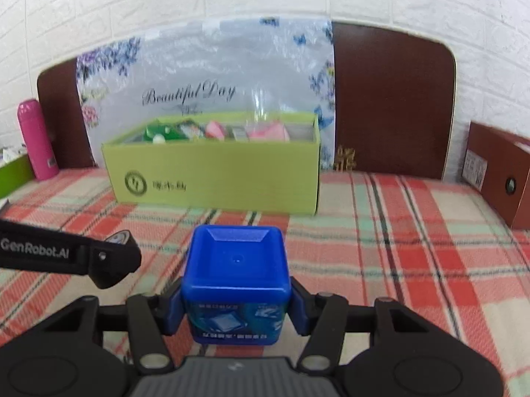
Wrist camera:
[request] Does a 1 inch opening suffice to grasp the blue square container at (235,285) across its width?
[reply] nope
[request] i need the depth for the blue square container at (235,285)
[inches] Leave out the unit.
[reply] 4.4
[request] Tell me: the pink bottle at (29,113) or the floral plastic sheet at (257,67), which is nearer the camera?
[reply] floral plastic sheet
